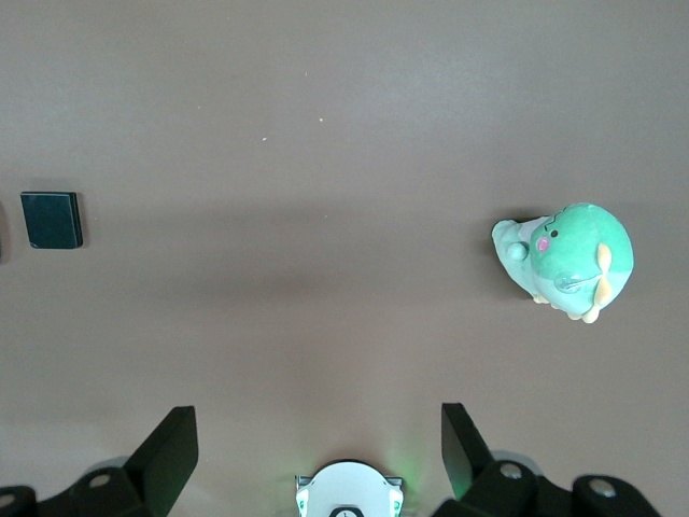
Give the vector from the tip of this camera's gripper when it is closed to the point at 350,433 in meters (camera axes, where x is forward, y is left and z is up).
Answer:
(0.542, -0.016, -0.235)

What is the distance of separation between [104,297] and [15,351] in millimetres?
193

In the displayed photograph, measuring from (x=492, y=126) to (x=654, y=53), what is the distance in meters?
0.219

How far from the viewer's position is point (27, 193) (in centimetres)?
60.1

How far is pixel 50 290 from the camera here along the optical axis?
0.651 metres

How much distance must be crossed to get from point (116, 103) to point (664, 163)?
76.3 centimetres

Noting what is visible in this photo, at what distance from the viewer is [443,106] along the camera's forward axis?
0.560 metres

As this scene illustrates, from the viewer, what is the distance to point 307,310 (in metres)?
0.646

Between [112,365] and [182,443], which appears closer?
[182,443]

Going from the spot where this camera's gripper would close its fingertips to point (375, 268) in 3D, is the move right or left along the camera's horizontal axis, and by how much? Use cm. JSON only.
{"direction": "right", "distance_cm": 5.3}

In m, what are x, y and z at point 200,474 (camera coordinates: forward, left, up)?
(0.739, 0.262, -0.383)

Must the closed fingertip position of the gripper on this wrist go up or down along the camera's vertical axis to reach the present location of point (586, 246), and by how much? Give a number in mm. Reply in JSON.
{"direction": "up", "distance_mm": 74}

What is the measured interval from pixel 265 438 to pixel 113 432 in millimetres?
267

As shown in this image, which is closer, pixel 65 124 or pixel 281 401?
pixel 65 124

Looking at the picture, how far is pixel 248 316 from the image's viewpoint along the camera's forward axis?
652 millimetres

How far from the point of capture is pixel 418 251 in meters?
0.616

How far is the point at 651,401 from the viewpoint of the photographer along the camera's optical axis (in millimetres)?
671

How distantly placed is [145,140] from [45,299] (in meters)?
0.311

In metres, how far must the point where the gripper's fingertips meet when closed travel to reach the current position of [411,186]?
0.469

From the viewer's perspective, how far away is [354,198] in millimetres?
597

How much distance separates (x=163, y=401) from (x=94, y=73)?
0.512m

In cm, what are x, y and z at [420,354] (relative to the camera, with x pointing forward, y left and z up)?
(66.1, -11.6, -15.0)

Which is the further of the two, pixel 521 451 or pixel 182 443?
pixel 521 451

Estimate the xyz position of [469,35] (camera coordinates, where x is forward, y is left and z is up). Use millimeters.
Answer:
(536, -159, 292)

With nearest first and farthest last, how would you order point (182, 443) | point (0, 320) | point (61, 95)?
point (182, 443), point (61, 95), point (0, 320)

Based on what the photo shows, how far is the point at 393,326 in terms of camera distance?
649mm

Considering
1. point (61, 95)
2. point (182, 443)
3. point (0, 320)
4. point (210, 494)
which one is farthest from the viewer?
point (210, 494)
